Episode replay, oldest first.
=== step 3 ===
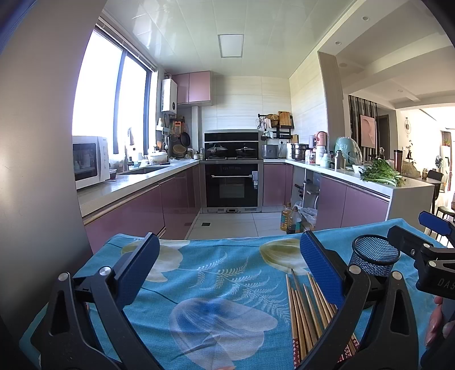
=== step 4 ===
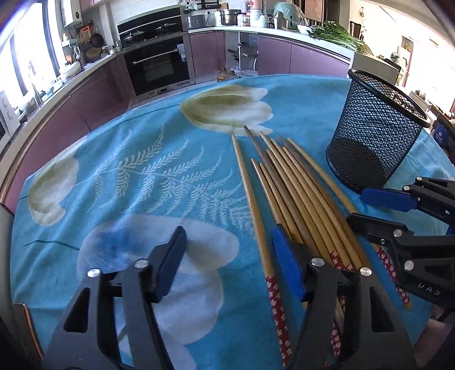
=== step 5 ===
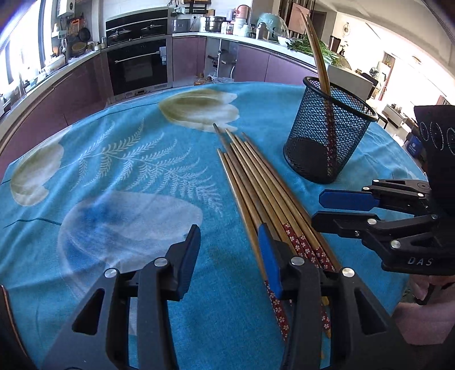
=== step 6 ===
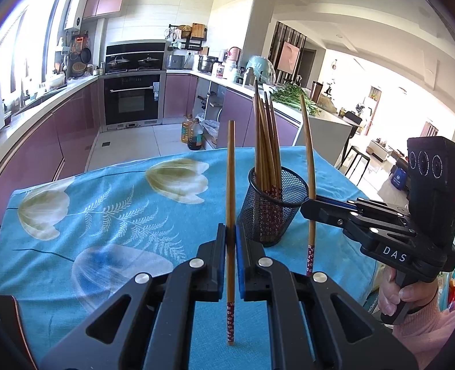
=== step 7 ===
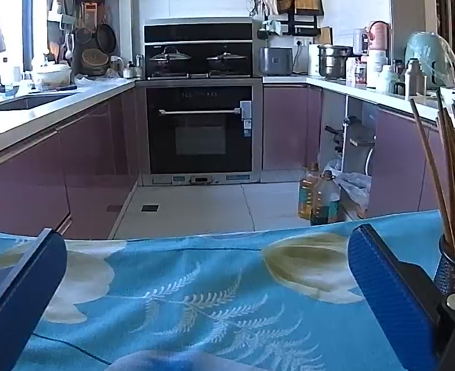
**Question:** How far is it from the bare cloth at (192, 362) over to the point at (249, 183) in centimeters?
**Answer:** 242.2 centimeters

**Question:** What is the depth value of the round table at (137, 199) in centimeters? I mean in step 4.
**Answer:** 14.5 centimeters

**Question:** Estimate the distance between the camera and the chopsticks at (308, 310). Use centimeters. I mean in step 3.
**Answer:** 19.1 centimeters

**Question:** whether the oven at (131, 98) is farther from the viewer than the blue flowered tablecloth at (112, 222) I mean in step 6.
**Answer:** yes

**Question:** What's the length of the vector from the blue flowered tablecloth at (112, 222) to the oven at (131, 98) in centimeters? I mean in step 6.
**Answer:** 225.2 centimeters

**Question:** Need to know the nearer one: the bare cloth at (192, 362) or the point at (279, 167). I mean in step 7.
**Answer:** the bare cloth at (192, 362)

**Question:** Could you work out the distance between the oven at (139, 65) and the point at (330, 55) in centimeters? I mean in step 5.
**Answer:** 208.2 centimeters

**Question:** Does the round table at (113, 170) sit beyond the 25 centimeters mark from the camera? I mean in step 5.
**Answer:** no

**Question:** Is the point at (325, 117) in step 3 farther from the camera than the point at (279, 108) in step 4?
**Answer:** yes

